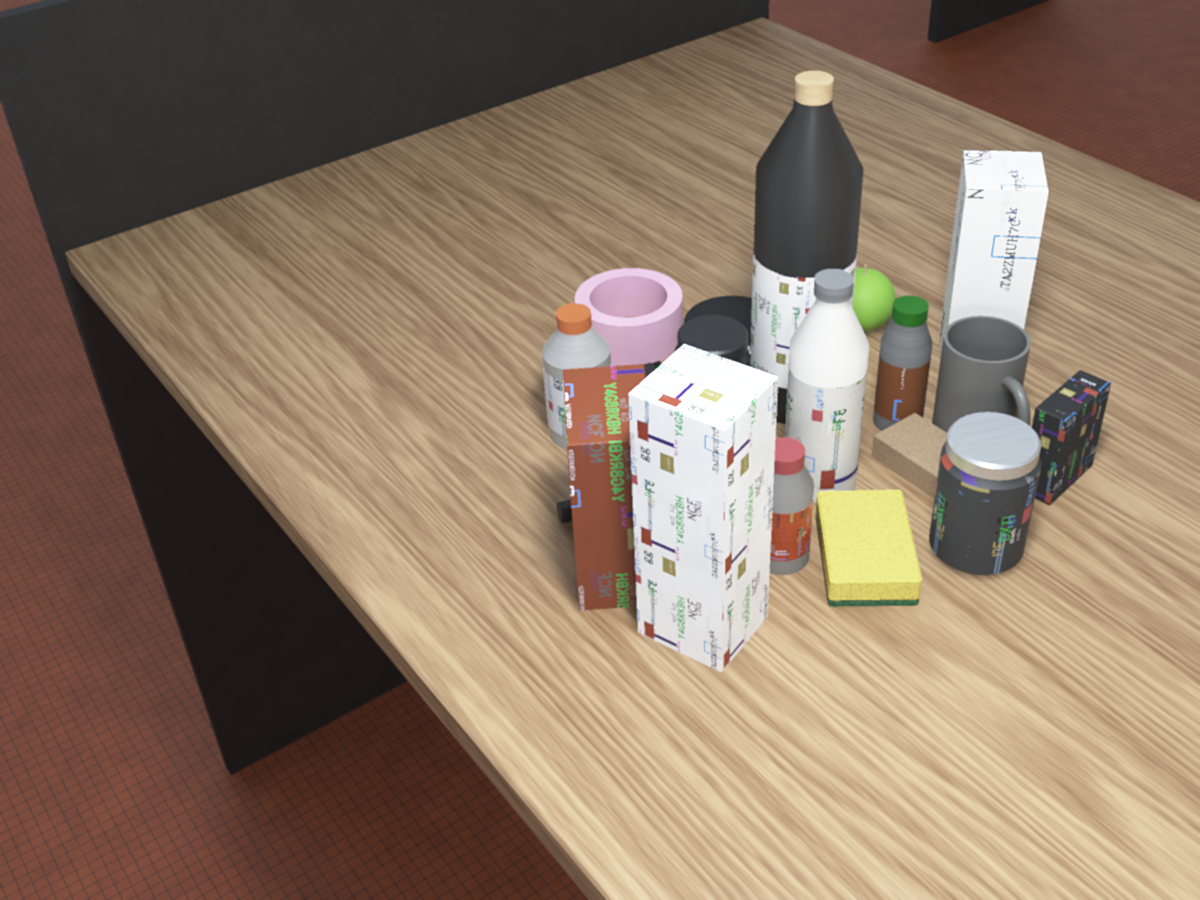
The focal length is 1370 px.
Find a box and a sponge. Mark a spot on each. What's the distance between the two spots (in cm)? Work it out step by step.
Box: pixel (602, 482), depth ≈ 98.8 cm
Sponge: pixel (867, 549), depth ≈ 106.6 cm
Gap in the image plane ≈ 21.3 cm
Depth gap = 106.6 - 98.8 = 7.8 cm
Straight-line distance = √(gap in the image plane² + depth gap²) = √(21.3² + 7.8²) = 22.7 cm
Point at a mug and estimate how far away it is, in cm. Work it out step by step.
Location: (982, 378)
Opposite edges: (938, 374), (1024, 374)
Size in pixels = 1024 - 938 = 86 px
Actual size ≈ 6.9 cm
Depth = focal length · actual size / size in pixels = 1370 · 6.9 / 86 = 109.9 cm
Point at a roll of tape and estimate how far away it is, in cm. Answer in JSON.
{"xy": [630, 302], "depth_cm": 138.1}
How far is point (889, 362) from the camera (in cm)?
118.0
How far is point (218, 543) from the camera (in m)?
1.883
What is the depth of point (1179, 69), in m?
3.970
